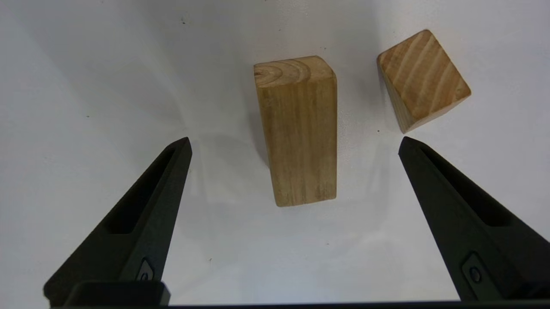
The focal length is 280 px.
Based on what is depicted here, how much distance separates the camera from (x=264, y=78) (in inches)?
4.10

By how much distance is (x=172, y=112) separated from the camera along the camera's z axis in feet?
0.431

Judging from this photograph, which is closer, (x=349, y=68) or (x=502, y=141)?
(x=349, y=68)

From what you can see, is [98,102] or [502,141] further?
[502,141]

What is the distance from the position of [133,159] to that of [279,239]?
0.351 feet

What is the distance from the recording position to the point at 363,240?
0.670 ft

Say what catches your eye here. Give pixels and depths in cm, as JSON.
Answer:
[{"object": "triangular block", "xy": [423, 79], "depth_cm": 12.0}, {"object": "arched block", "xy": [298, 129], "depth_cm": 10.6}]

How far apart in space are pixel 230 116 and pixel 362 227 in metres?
0.122

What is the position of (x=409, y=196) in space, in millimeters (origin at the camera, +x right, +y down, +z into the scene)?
(86, 25, 182)

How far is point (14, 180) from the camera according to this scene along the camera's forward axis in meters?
0.143

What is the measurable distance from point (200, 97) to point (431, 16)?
0.355 feet

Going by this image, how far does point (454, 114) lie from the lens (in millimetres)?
150

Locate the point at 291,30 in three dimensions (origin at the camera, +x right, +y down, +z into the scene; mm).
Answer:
(5, -54, 117)

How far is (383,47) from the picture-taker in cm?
12.5

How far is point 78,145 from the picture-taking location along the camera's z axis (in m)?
0.136

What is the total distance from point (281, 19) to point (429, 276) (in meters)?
0.246

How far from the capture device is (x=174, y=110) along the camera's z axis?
0.430ft
